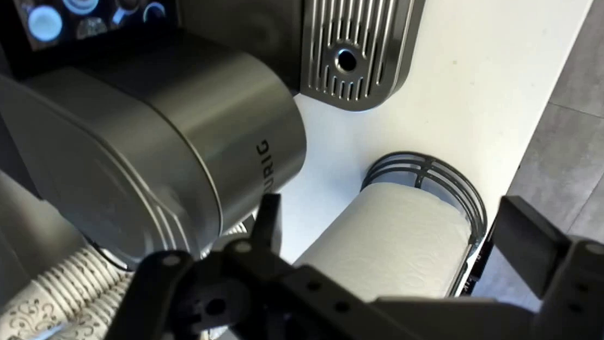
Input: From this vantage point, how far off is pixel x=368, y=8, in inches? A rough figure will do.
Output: approx. 15 in
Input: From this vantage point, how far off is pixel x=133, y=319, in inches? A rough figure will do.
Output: approx. 3 in
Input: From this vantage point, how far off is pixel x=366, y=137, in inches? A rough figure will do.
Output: approx. 20 in
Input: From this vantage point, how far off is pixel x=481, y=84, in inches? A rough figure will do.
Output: approx. 16 in
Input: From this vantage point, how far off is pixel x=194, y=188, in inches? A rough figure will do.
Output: approx. 9 in
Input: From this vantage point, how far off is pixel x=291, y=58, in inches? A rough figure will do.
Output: approx. 18 in
